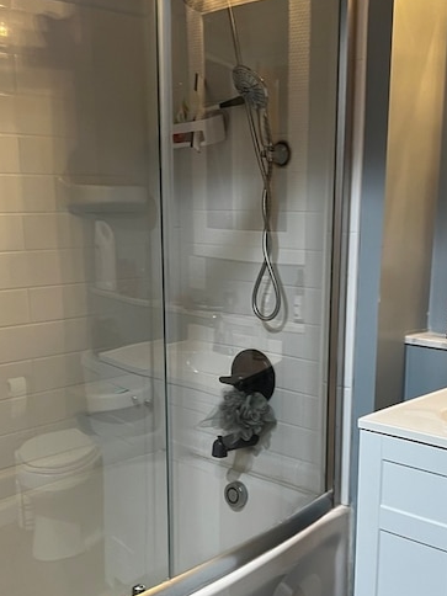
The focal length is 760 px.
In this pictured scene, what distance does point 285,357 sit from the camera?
7.87ft

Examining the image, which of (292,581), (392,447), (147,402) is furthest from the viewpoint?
(147,402)

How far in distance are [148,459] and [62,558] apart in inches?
16.4

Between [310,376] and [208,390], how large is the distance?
1.11 feet

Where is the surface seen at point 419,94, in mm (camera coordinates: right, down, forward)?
(549, -567, 2201)

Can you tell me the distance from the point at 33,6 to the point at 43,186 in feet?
1.67

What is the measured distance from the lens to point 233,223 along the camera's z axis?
244 cm

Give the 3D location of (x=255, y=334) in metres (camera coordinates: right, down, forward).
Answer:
(0.10, 0.12, 2.44)

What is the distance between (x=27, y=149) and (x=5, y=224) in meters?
0.24

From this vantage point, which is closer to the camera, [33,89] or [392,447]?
[392,447]

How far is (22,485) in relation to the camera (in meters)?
2.30

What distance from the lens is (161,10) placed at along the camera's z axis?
2341 mm

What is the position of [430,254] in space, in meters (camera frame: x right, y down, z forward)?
(0.62, -0.13, 2.31)

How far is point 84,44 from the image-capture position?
239cm

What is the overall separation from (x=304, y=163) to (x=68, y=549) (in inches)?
55.2

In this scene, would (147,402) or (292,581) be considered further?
(147,402)

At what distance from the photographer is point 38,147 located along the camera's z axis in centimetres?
235

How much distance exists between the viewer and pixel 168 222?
96.3 inches

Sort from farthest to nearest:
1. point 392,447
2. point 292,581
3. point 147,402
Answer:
point 147,402 > point 292,581 > point 392,447

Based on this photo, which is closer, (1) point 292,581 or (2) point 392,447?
(2) point 392,447

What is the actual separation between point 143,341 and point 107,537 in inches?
25.4

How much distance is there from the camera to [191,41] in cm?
233

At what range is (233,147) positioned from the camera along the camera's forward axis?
242 cm
